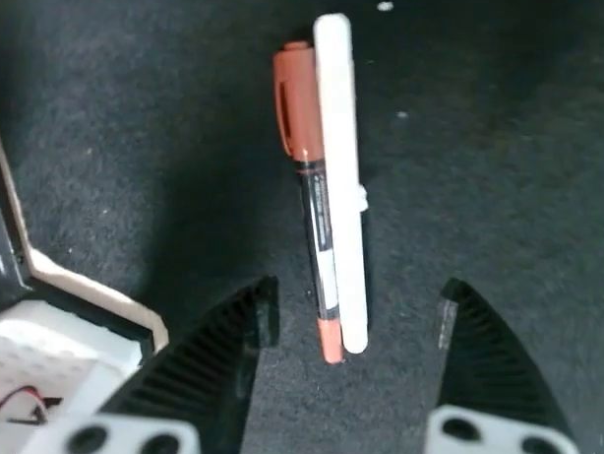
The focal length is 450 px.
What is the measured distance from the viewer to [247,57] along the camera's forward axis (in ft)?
0.559

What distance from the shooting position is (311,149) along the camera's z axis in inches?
6.75

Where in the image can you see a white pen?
(336, 165)

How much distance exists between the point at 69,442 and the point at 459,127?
6.75 inches

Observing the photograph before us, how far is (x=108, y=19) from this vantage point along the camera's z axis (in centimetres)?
16.1

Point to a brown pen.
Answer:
(309, 183)

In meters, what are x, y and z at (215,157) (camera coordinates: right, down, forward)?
(-0.036, -0.029, 0.187)

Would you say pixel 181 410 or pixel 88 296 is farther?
pixel 88 296

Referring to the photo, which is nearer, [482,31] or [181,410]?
[181,410]

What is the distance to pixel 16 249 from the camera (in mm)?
196

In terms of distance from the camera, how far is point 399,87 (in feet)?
0.583

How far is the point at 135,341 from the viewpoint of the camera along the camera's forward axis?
0.213m

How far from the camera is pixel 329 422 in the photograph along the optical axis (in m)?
0.259

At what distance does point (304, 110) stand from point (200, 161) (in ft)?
0.169

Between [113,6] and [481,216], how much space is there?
17.3 centimetres

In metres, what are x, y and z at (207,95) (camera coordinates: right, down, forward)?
(-0.038, -0.052, 0.176)

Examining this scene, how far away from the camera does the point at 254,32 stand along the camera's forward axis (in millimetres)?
167
